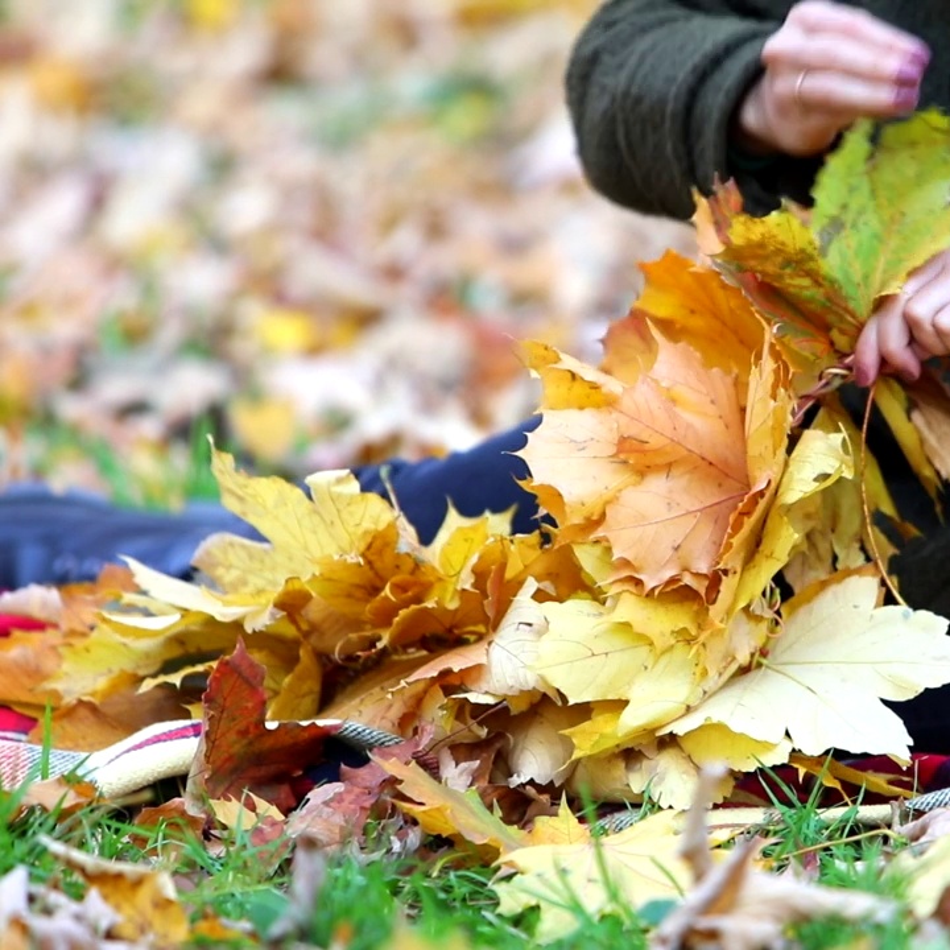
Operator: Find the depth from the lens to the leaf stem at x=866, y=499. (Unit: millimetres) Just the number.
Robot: 1892
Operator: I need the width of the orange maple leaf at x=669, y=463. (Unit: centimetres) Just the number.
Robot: 18.0
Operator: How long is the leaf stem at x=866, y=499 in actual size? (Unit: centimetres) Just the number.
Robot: 16.4
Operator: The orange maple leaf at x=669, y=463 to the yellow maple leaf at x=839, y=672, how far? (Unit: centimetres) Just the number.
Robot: 18.9
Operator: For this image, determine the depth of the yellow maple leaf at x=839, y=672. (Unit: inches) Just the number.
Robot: 71.0
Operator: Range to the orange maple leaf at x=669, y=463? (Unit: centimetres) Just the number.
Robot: 182.6
